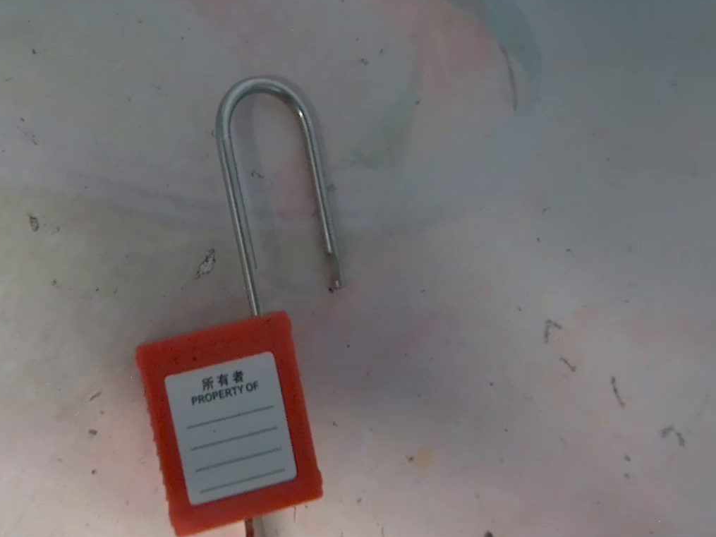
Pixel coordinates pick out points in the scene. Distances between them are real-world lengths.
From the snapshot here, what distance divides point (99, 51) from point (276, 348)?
0.09 metres

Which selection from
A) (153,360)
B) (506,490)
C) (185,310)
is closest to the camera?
(153,360)

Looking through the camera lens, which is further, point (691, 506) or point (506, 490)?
point (691, 506)

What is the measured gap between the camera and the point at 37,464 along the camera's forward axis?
0.354ft

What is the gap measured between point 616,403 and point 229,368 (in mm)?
131

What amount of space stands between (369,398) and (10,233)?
0.365 ft

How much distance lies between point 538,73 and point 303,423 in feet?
0.41

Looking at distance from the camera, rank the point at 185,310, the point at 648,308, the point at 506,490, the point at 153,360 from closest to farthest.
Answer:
the point at 153,360, the point at 185,310, the point at 506,490, the point at 648,308

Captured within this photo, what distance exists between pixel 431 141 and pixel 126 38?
93 mm

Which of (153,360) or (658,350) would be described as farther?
(658,350)

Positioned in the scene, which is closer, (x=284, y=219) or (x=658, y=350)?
(x=284, y=219)

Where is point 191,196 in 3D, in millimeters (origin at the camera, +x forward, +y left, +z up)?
(129, 47, 19)

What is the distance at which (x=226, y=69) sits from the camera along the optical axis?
13.5 cm

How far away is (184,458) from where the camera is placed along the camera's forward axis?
10.5 centimetres

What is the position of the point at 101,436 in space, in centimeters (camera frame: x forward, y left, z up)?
(11.5, 7.0, -4.3)

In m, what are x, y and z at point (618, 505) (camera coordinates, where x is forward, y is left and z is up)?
(0.176, -0.081, -0.073)

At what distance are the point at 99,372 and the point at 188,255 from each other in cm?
3.9

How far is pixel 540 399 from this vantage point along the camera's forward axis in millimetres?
167

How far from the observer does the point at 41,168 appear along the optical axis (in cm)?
11.4

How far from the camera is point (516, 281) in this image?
16.6 centimetres

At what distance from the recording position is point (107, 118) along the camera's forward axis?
0.12 meters

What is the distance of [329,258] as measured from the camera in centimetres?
14.3

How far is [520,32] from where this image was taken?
0.559ft
